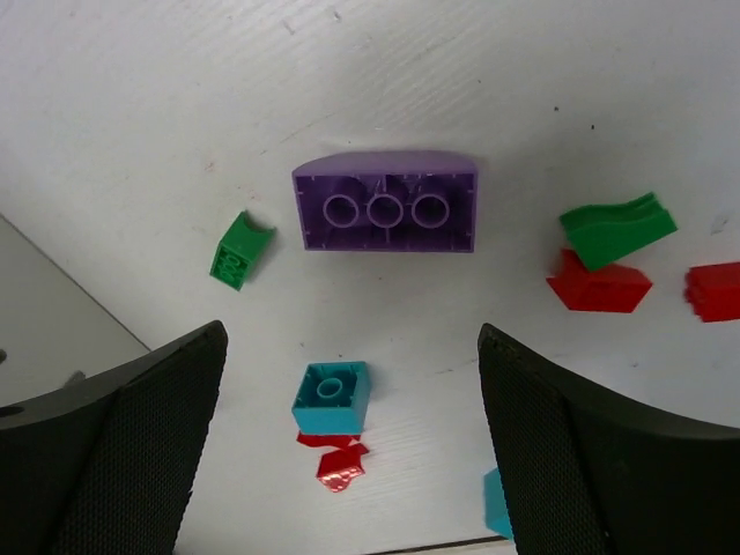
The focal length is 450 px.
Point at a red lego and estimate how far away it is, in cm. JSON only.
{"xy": [615, 288], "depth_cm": 17.2}
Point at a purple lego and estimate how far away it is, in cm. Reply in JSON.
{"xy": [363, 201], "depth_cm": 16.4}
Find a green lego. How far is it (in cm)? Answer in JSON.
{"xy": [605, 231], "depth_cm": 15.9}
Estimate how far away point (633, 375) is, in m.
0.21
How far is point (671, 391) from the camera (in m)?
0.21
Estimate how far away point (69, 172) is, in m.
0.20
